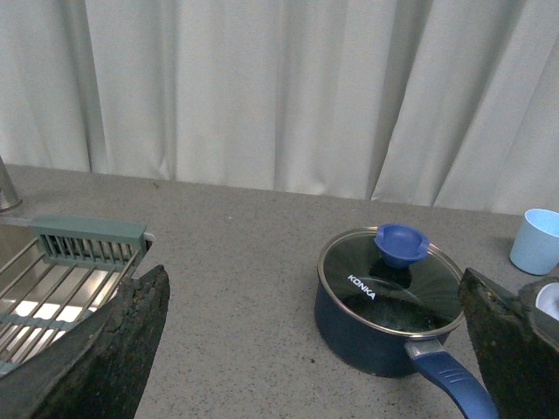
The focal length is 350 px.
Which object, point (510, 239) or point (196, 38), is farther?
point (510, 239)

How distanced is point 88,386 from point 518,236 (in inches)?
25.68

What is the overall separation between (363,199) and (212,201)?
0.303m

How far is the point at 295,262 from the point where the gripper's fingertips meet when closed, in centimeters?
44.2

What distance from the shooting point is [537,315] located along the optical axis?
0.077 meters

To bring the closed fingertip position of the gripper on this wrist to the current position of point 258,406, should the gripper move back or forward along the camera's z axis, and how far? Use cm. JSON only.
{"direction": "forward", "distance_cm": 24.8}

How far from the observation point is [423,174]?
0.672 m

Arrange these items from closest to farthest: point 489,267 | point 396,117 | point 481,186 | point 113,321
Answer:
1. point 113,321
2. point 489,267
3. point 396,117
4. point 481,186

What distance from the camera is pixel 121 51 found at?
587 mm

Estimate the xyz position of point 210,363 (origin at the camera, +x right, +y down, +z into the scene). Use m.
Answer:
(-0.076, 0.165, 0.386)

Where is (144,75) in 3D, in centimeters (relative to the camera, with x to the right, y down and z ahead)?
(-23.9, -24.8, 61.6)

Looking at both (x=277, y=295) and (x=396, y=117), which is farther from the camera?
(x=396, y=117)

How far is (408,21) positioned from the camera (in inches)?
21.32

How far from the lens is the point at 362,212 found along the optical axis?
0.671 meters

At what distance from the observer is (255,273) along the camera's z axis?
511 mm

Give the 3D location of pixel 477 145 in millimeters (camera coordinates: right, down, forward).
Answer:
(349, -123, 609)

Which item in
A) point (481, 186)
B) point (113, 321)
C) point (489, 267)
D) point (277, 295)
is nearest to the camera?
point (113, 321)

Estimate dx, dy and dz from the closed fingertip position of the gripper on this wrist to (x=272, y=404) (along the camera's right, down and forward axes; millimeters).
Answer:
(-17, 174, 250)

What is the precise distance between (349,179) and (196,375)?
0.454 meters

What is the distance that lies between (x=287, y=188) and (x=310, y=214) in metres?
0.096

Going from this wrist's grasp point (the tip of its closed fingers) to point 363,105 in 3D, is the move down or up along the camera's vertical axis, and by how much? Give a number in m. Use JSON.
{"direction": "up", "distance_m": 0.206}

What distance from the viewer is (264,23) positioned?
0.547m

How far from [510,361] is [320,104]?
58.5 centimetres

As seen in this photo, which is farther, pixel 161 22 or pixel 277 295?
pixel 161 22

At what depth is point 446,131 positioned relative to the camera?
625 millimetres

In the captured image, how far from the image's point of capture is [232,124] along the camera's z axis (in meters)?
0.647

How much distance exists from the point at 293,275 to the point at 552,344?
0.452 metres
